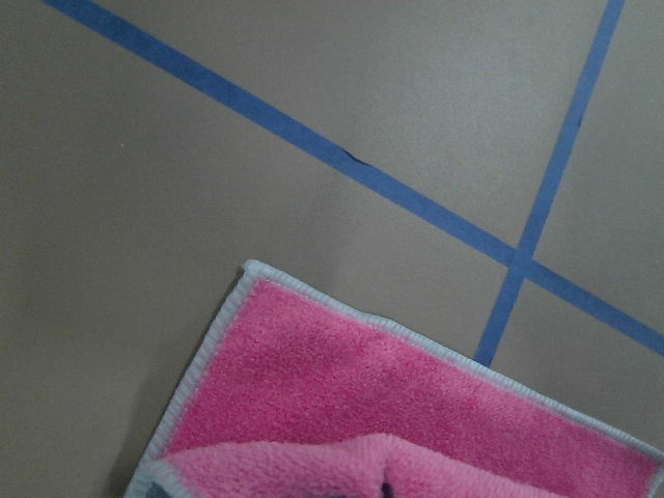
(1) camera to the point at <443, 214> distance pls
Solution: 22.5 centimetres.
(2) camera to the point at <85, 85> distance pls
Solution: 18.5 centimetres.
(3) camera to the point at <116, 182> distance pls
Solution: 18.6 centimetres.
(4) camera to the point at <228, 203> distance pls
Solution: 19.8 centimetres.
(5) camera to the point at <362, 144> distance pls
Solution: 21.6 centimetres.
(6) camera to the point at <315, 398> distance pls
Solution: 20.2 centimetres.
